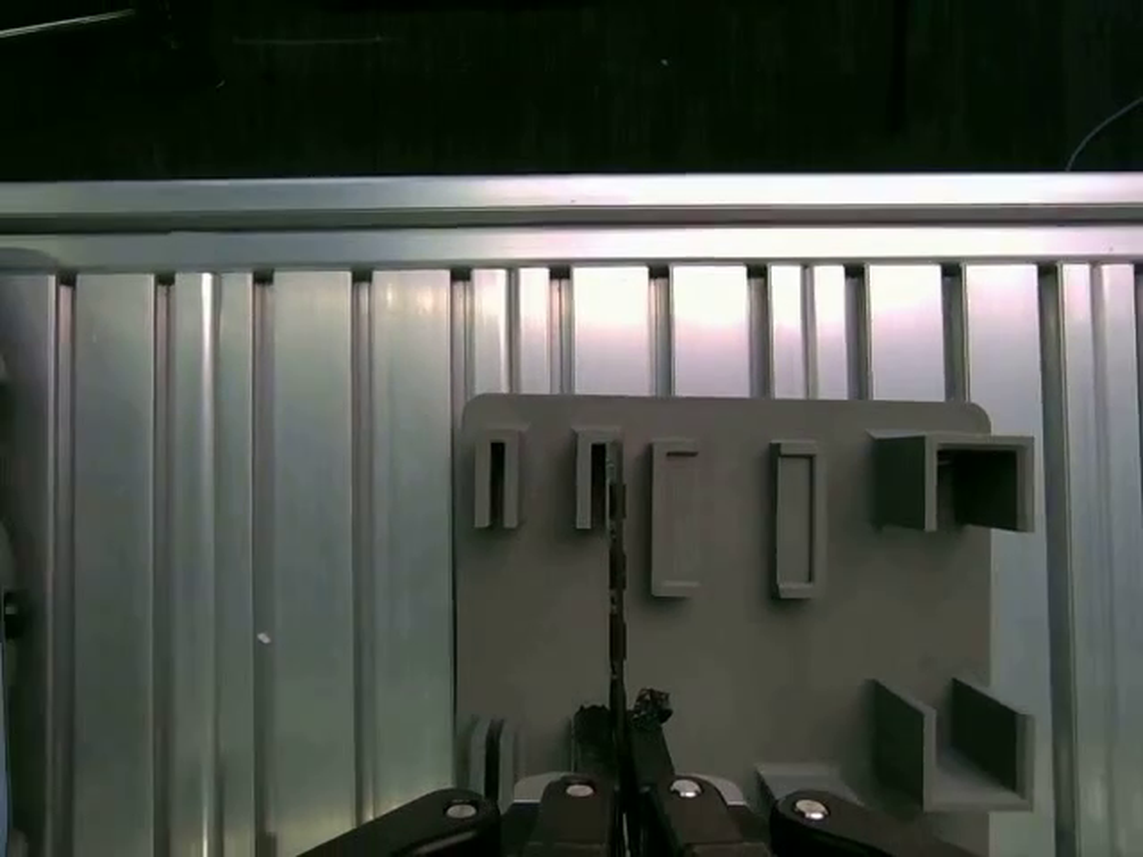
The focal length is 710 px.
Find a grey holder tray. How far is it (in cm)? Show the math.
Pixel: (808, 536)
Opposite edges: (456, 600), (988, 610)
Apparent size = sqrt((988 - 456)^2 + (610 - 600)^2) = 532 px
True size ≈ 20.7 cm
Distance = focal length * true size / apparent size = 710 * 20.7 / 532 = 27.6 cm
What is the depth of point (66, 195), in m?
0.278
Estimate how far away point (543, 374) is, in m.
0.281
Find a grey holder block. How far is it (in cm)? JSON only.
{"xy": [915, 465], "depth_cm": 24.4}
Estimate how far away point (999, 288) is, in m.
0.284
